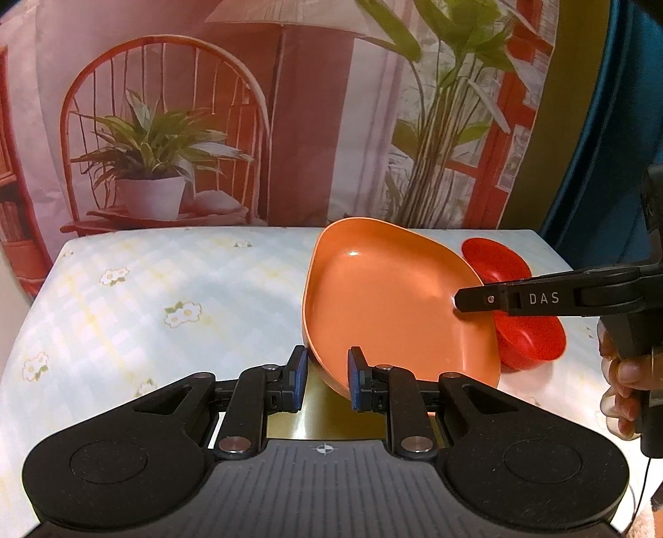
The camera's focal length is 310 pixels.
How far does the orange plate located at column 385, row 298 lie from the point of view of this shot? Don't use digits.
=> Twenty-two centimetres
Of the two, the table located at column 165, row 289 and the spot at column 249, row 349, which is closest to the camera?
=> The spot at column 249, row 349
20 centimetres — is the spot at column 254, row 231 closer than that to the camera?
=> No
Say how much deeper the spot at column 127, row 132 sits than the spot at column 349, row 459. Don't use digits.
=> Thirty-five centimetres
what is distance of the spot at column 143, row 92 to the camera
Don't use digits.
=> Thirty-seven centimetres
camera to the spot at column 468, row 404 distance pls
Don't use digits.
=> Seven centimetres
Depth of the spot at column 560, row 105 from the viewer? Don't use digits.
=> Forty-six centimetres
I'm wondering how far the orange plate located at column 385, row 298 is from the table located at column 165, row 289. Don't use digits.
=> Twenty-eight centimetres
